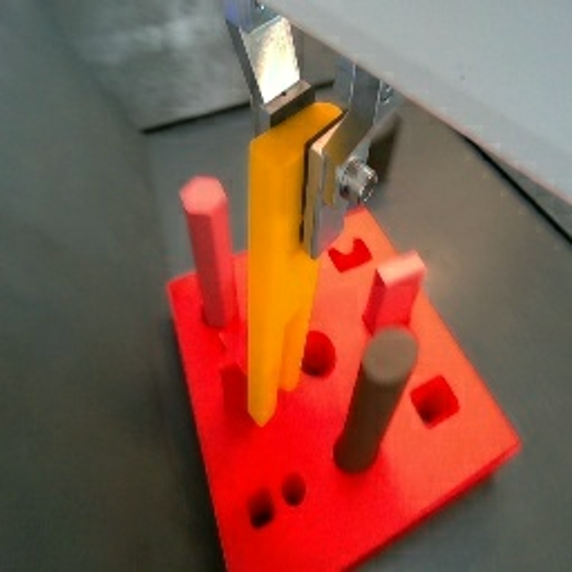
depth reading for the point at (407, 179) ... 514 mm.
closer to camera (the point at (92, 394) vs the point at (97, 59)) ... The point at (92, 394).
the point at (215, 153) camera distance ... 544 mm.
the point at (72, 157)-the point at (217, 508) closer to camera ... The point at (217, 508).
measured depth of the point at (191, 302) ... 334 mm.
